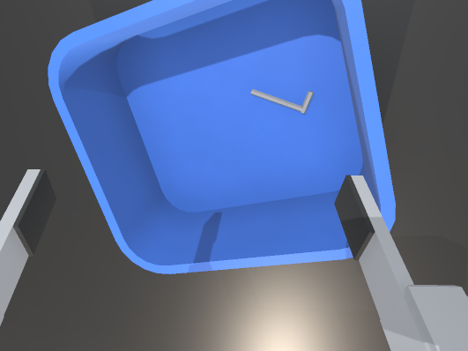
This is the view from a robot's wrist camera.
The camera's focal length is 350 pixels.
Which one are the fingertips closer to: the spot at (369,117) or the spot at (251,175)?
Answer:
The spot at (369,117)
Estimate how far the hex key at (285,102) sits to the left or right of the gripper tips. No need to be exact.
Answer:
Right: 67 mm
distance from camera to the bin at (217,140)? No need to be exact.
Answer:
Roughly 314 mm
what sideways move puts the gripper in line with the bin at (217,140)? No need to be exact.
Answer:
Right: 14 mm
